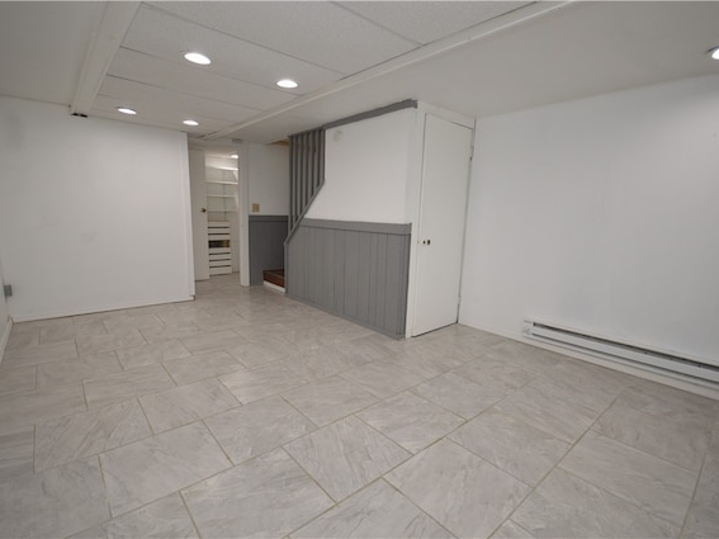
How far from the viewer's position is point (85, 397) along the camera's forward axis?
2490mm

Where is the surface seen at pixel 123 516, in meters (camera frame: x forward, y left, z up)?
(1.56, 1.02, -1.07)

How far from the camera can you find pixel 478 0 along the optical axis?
1.75 metres

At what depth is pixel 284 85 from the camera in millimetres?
3028

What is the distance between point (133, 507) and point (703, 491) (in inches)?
109

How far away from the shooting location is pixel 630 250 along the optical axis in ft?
10.0

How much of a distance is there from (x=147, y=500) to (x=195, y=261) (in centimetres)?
538

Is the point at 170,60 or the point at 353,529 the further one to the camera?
the point at 170,60

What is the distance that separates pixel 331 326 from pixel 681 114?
144 inches

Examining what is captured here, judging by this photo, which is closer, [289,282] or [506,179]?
[506,179]

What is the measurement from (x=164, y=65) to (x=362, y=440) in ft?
9.65

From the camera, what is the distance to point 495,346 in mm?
3670

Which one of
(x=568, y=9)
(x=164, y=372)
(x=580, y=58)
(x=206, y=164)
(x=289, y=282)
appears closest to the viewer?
(x=568, y=9)

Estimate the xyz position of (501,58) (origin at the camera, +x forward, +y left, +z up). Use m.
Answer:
(2.42, -0.96, 1.42)

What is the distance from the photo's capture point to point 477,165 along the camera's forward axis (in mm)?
4078

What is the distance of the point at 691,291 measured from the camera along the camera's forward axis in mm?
2800

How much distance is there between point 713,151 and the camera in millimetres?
2663

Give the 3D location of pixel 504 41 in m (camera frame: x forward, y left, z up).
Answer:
(2.17, -0.88, 1.38)

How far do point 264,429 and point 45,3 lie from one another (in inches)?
106

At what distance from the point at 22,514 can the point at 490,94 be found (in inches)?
158

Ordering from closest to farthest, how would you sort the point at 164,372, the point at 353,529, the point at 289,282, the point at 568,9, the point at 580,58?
1. the point at 353,529
2. the point at 568,9
3. the point at 580,58
4. the point at 164,372
5. the point at 289,282

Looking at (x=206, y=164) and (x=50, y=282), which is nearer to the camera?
(x=50, y=282)

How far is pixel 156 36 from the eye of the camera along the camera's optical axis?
2198 millimetres
